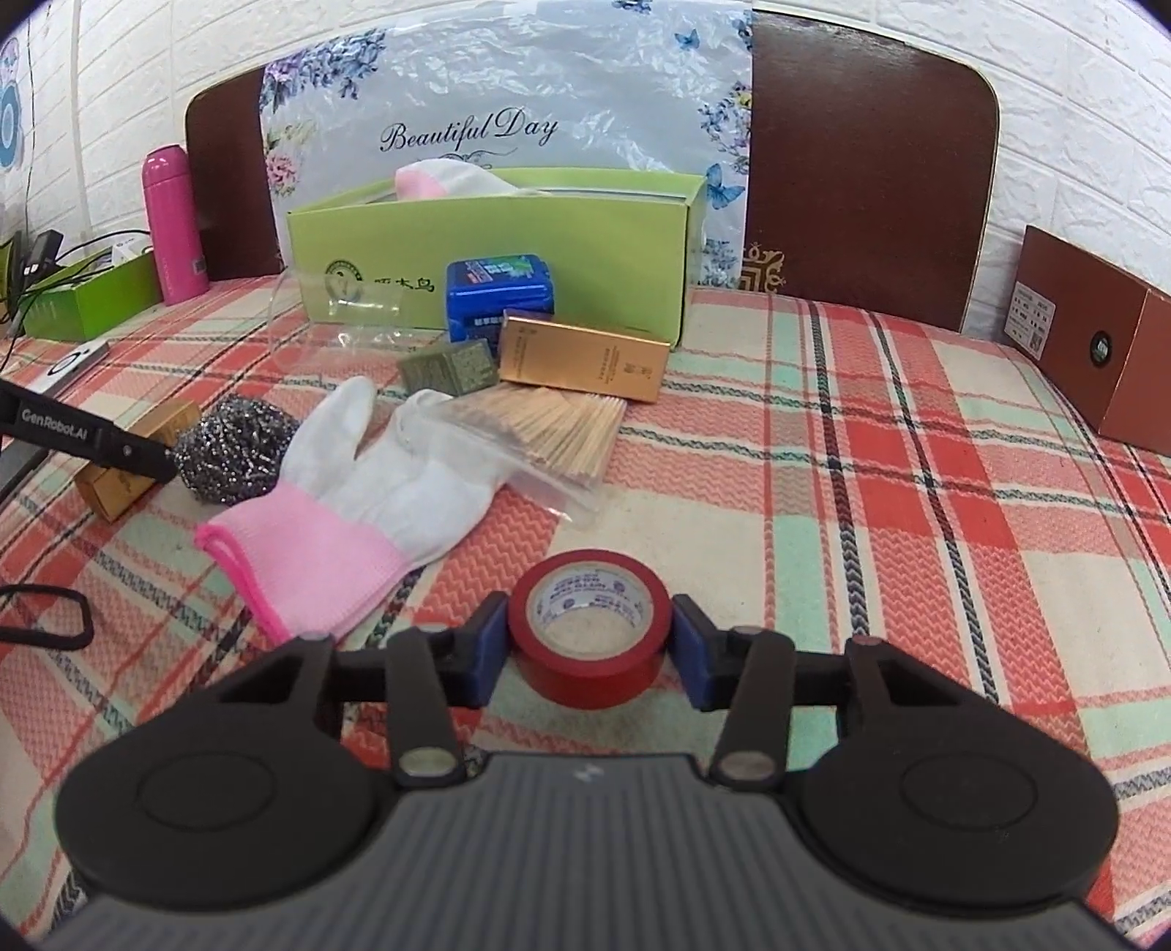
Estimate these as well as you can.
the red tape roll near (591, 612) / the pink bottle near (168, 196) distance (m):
0.660
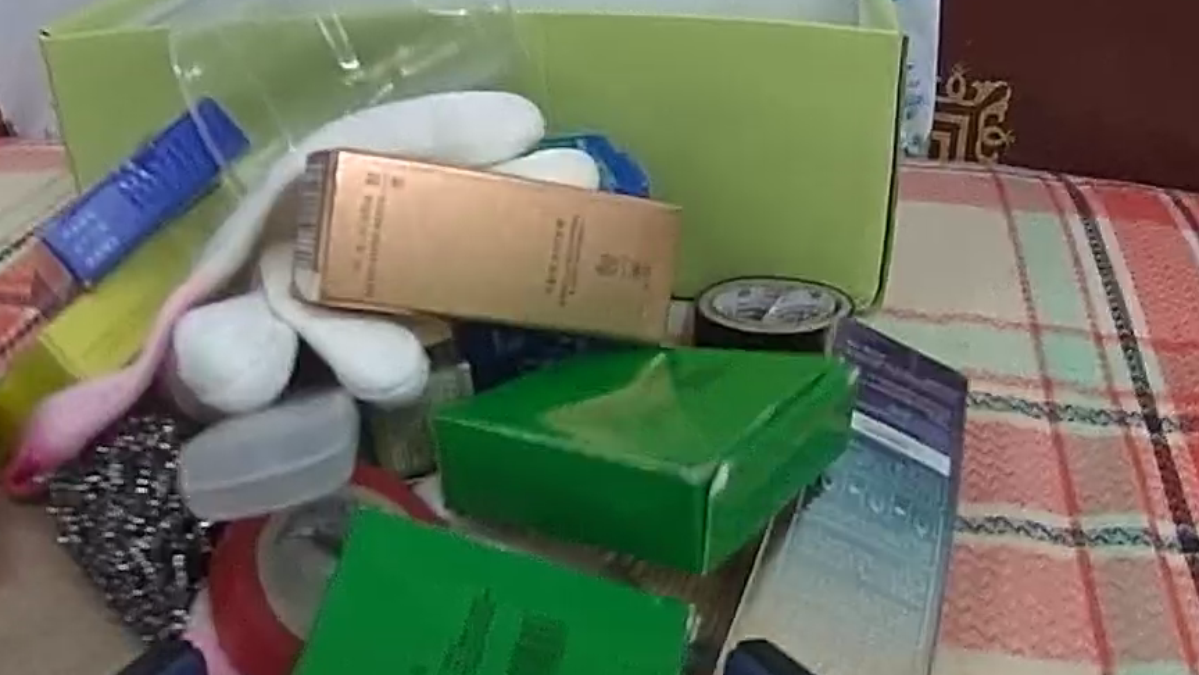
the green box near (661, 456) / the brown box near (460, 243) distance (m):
0.062
